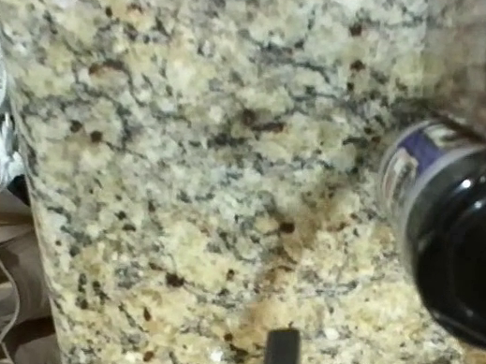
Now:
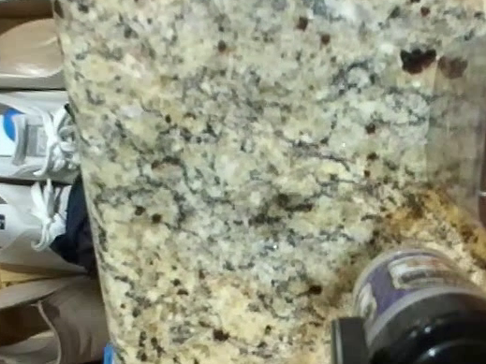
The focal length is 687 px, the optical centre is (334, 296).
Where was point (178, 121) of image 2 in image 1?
[121, 14]
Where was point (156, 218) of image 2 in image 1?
[96, 136]
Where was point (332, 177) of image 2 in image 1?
[309, 90]
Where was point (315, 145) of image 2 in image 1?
[288, 49]
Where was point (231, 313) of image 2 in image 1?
[187, 253]
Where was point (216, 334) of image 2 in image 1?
[170, 279]
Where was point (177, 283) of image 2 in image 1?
[122, 217]
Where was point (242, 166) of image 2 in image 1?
[199, 73]
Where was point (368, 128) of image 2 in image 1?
[352, 29]
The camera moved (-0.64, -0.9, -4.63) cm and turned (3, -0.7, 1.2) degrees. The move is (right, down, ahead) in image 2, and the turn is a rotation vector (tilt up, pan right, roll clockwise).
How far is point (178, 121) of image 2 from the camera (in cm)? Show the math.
Same point in image 1: (121, 14)
Lens distortion: small
Without the rotation = (121, 14) rotated by (-3, 0.7, -1.2) degrees = (129, 60)
Disparity in y = 60 - 121 = -61 px
Pixels from centre = 60 - 296 = -236 px
Depth = (focal length * move down - pixels from centre * move ahead) / disparity = (687 * (-0.9) - (-236) * (-4.63)) / (-61) = (-618.3 - 1092.68) / (-61) = -1710.98 / (-61) = 28.0 cm
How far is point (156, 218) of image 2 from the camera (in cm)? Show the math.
Same point in image 1: (96, 136)
Lens distortion: small
Without the rotation = (96, 136) rotated by (-3, 0.7, -1.2) degrees = (105, 179)
Disparity in x = 105 - 156 = -51 px
Pixels from centre = 105 - 334 = -229 px
Depth = (focal length * move right - pixels from centre * move ahead) / disparity = (687 * (-0.64) - (-229) * (-4.63)) / (-51) = (-439.68 - 1060.27) / (-51) = -1499.95 / (-51) = 29.4 cm
